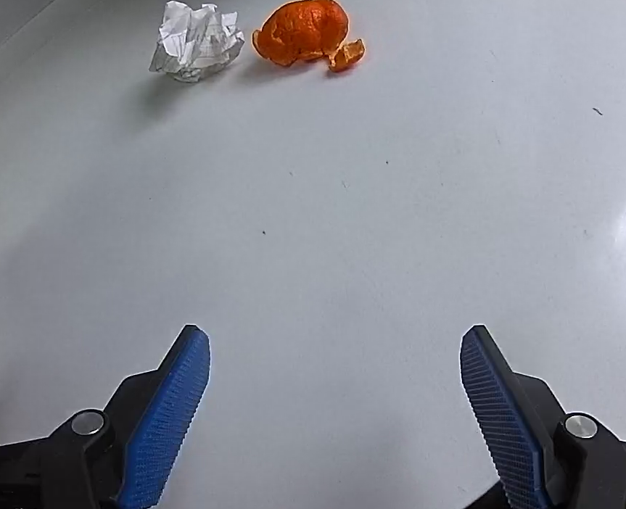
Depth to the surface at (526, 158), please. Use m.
Around 0.184 metres.
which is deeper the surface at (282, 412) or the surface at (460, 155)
The surface at (460, 155).
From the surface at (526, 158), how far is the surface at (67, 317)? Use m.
Around 0.251 metres.
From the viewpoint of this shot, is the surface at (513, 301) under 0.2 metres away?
Yes.
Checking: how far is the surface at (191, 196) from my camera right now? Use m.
Around 0.232 metres.
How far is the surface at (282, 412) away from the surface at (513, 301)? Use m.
Around 0.100 metres.
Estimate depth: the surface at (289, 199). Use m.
Around 0.211 metres.
